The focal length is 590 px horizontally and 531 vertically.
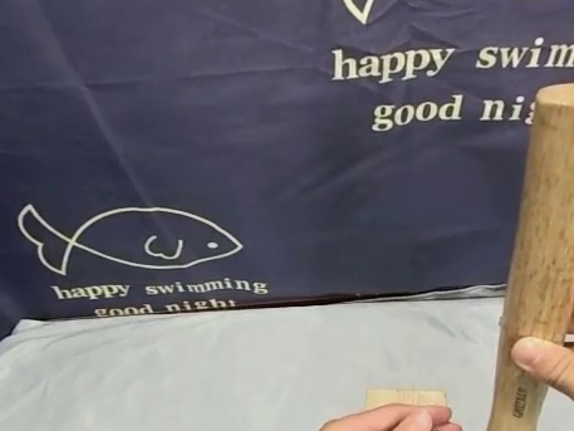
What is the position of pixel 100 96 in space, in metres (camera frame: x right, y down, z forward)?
(-0.146, -0.102, 0.513)

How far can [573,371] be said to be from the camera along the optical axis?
0.266 m

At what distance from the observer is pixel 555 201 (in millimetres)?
236

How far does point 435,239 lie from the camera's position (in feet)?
1.894

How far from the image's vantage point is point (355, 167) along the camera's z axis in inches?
21.18

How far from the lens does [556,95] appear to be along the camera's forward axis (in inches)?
8.57

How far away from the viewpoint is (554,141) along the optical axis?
223mm

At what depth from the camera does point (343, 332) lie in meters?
0.659

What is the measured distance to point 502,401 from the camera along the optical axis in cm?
32.4

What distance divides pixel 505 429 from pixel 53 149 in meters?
0.459

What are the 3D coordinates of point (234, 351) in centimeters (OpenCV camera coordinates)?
(-6.1, 17.3, 66.8)

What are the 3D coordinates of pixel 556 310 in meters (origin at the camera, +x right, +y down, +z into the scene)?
(0.132, 0.051, 0.270)

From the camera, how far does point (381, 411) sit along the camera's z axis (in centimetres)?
38.7

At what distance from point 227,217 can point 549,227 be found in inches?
15.52

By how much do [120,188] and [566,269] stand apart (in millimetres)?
437
